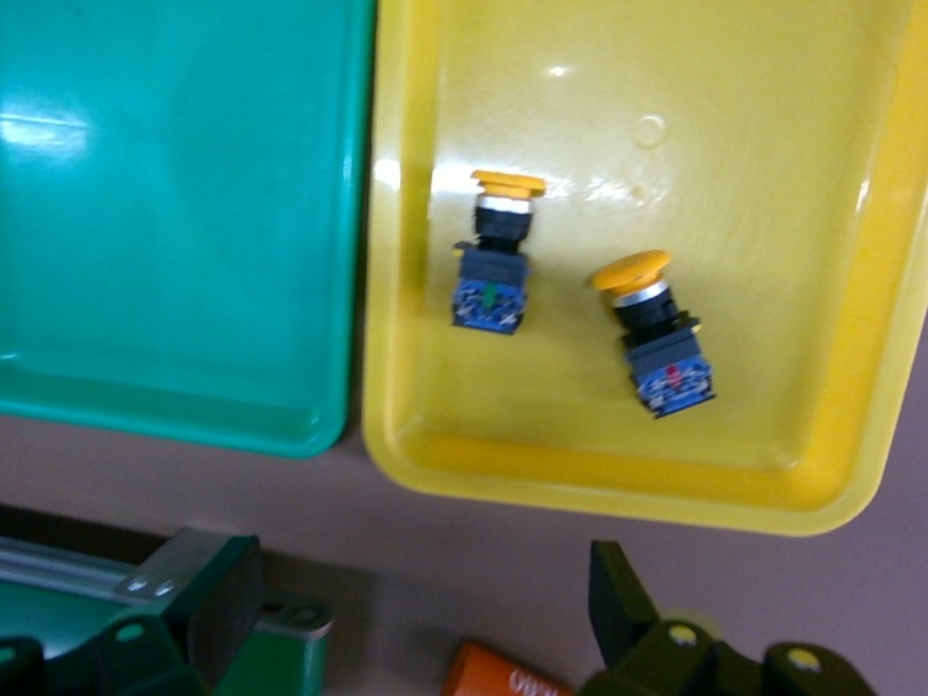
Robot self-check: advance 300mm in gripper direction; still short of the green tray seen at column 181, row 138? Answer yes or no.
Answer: no
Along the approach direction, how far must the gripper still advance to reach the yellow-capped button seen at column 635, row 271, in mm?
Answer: 113
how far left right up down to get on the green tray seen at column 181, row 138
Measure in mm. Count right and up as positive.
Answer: [-145, +159]
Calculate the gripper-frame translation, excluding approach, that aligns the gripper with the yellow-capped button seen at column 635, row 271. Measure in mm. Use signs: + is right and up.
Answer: [+92, +84]
